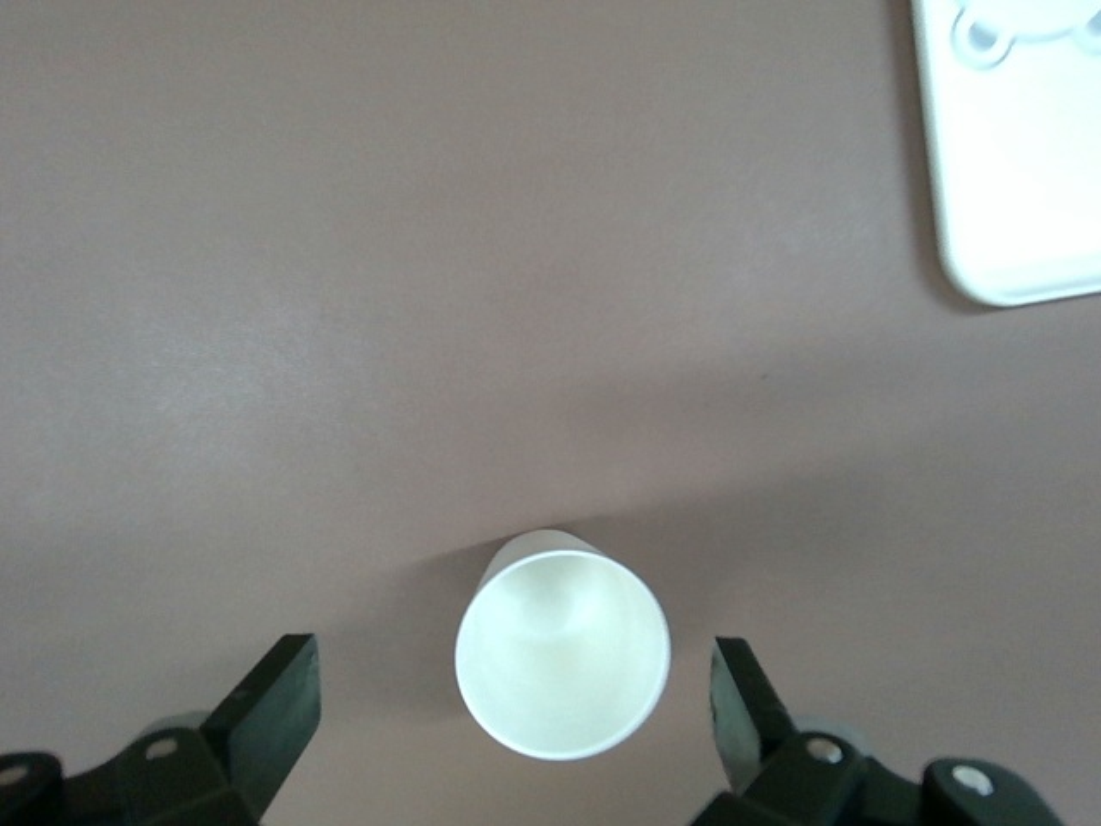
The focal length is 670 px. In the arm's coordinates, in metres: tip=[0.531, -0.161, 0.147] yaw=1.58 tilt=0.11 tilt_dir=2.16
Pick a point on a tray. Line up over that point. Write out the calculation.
Tray: pixel (1015, 155)
Where the gripper would land: (505, 557)
Gap right in the picture ≈ 0.257 m
Gap up in the picture ≈ 0.186 m
Picture right, in the arm's axes = (cos(yaw), sin(yaw)) = (cos(1.58), sin(1.58)) = (-0.009, 1.000)
Picture up, in the arm's axes = (-sin(yaw), cos(yaw)) = (-1.000, -0.009)
Move = gap right · picture right + gap up · picture up = 0.257 · (-0.009, 1.000) + 0.186 · (-1.000, -0.009) = (-0.188, 0.255) m
Target = tip + move = (0.531, -0.161) + (-0.188, 0.255) = (0.343, 0.094) m
Distance to move = √((-0.188)² + 0.255²) = 0.317 m
Lined up to begin with (within 0.02 m)? 0.317 ≥ 0.02, so no
